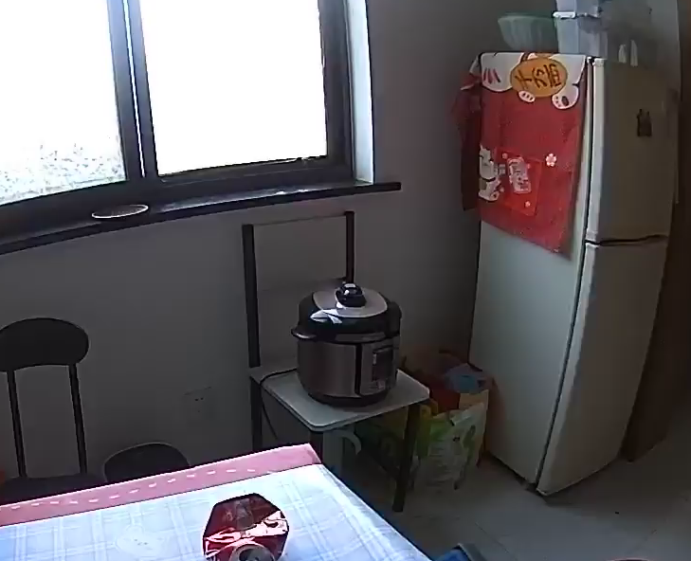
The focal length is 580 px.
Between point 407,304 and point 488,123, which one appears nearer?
point 488,123

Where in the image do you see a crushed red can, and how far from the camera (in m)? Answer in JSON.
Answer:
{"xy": [245, 537], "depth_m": 0.572}

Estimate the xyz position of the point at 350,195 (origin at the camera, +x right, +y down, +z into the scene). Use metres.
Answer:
(0.020, -0.254, 1.745)

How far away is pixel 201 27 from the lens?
153.3 centimetres

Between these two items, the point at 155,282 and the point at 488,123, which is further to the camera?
the point at 488,123

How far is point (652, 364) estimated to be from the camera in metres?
1.901

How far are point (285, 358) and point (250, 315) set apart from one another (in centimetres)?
20.3

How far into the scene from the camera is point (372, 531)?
0.637 metres

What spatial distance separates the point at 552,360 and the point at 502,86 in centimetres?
82.7

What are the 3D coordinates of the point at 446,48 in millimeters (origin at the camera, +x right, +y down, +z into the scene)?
(365, -769, 1820)

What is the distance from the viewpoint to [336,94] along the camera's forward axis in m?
1.830

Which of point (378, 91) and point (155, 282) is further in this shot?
point (378, 91)

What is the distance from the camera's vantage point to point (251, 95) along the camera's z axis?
5.523ft

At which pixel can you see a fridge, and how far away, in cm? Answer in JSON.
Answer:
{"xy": [572, 277], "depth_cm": 159.8}

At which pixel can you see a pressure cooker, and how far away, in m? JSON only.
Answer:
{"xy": [345, 343], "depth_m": 1.414}

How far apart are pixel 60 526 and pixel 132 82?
119.7 centimetres

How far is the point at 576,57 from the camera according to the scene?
143.3 cm

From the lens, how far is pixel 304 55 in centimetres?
175.3

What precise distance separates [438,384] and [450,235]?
508 mm

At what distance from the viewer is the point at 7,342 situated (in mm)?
1139
